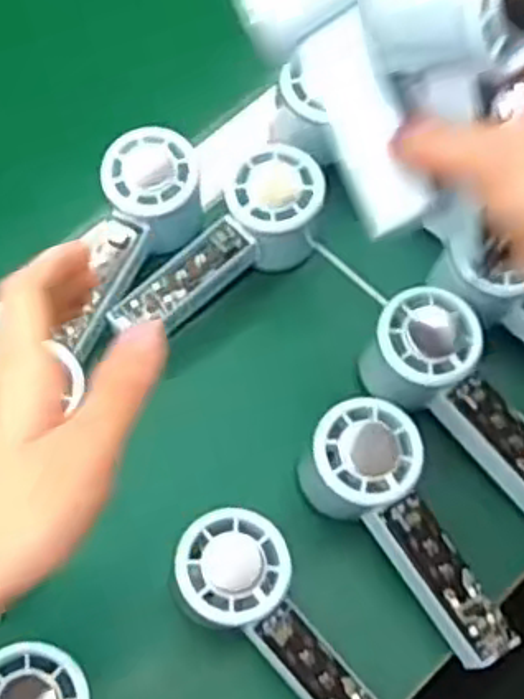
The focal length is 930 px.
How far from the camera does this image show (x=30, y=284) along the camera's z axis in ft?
1.123

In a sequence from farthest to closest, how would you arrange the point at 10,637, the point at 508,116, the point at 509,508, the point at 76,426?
the point at 509,508 > the point at 10,637 > the point at 508,116 > the point at 76,426

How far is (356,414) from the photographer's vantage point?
496 mm

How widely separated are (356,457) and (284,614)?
90 mm

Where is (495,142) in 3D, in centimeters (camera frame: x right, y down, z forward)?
(9.7, -8.6, 40.9)

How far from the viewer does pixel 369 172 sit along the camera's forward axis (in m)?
0.442

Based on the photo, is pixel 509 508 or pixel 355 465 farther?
pixel 509 508

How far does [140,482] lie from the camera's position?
552 mm

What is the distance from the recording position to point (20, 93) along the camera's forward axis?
3.394 ft

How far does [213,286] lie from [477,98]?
209mm

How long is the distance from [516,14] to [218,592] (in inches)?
11.29

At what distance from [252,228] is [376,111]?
13.8 centimetres

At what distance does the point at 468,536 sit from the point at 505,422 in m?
0.070

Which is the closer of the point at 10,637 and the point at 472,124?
the point at 472,124

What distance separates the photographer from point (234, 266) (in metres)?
0.570

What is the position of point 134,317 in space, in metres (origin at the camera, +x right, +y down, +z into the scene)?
(-0.076, -0.019, 0.554)

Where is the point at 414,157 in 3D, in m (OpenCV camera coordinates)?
(0.067, -0.084, 0.430)

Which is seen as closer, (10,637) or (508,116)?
(508,116)

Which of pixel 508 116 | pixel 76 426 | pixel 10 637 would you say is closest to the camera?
pixel 76 426

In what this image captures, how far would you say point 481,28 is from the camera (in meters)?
0.373

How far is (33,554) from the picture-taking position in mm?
301

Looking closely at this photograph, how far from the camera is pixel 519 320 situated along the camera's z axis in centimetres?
56.9
